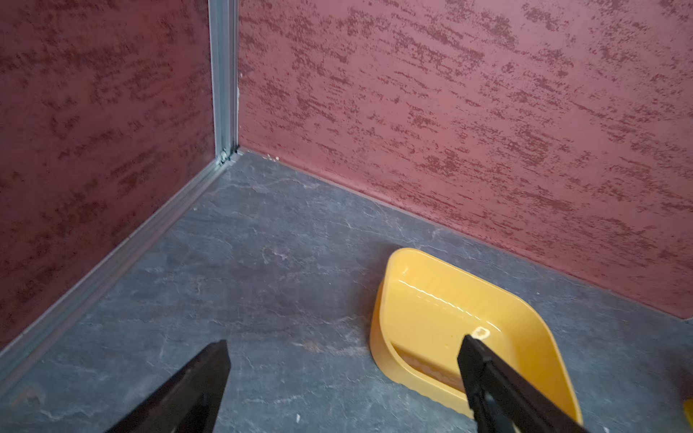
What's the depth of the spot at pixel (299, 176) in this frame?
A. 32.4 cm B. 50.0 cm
B
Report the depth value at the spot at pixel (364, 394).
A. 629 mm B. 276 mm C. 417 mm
B
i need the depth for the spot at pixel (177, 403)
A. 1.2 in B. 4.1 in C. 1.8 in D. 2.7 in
D
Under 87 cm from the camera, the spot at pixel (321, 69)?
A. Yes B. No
A
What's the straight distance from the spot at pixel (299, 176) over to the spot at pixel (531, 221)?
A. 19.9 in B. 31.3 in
A
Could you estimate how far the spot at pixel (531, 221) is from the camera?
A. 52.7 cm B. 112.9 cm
A
